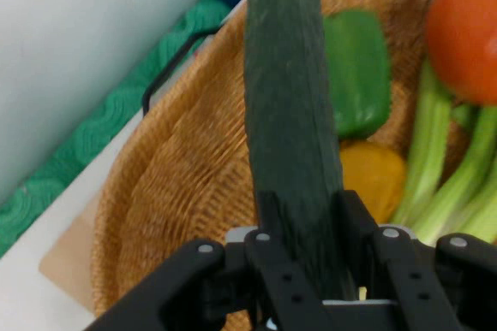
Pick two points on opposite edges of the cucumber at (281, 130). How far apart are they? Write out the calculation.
True size ≈ 3.4 cm
Opposite edges: (247, 135), (334, 124)
Apparent size = √((334 − 247)² + (135 − 124)²) = 88 px
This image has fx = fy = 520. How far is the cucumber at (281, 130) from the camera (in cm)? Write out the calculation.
Distance from the camera = focal length × true size ÷ apparent size = 520 × 3.4 ÷ 88 = 20.1 cm
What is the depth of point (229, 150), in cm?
36.9
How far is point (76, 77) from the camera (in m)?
0.579
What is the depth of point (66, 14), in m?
0.505
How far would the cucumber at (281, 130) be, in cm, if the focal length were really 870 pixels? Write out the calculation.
Distance from the camera = focal length × true size ÷ apparent size = 870 × 3.4 ÷ 88 = 33.6 cm
